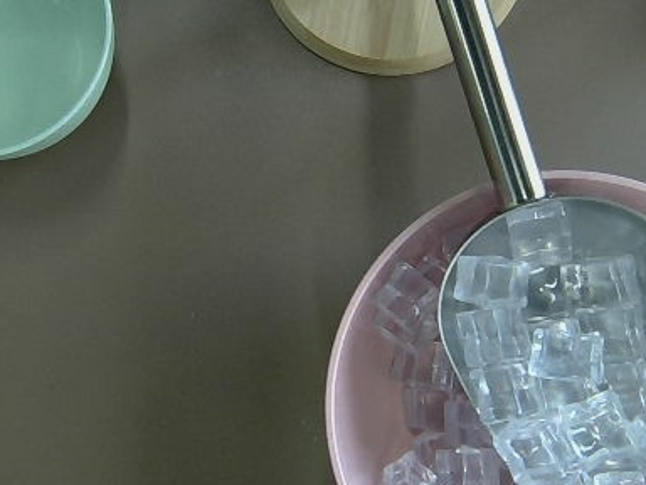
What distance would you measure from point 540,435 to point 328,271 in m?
0.146

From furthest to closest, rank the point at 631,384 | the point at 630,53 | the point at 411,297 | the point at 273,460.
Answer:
the point at 630,53, the point at 273,460, the point at 411,297, the point at 631,384

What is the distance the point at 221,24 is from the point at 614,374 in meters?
0.281

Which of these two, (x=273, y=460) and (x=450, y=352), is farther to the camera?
(x=273, y=460)

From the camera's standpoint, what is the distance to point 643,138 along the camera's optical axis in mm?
439

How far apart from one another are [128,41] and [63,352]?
183 mm

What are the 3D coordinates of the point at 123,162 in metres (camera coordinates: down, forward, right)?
(-0.046, 0.438, -0.114)

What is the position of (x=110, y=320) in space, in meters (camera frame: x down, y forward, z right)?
(0.044, 0.425, -0.119)

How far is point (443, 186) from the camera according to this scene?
1.430ft

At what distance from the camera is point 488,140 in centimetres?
31.4

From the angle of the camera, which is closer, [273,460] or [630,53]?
[273,460]

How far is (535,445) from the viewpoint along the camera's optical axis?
1.087ft

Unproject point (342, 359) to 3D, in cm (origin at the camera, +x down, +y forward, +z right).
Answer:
(4.9, 33.0, 0.8)

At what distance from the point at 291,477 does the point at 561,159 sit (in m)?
0.226

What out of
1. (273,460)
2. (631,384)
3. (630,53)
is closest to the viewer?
(631,384)

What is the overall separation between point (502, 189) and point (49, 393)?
0.266m

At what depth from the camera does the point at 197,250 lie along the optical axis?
43.1 centimetres

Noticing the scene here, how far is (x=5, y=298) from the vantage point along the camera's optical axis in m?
0.427

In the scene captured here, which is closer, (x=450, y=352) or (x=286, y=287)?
(x=450, y=352)

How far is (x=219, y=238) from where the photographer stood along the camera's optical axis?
0.432 meters

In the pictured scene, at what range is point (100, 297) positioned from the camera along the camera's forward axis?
42.7 cm

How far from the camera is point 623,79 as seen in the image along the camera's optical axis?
0.443 meters

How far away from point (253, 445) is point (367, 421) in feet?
0.251
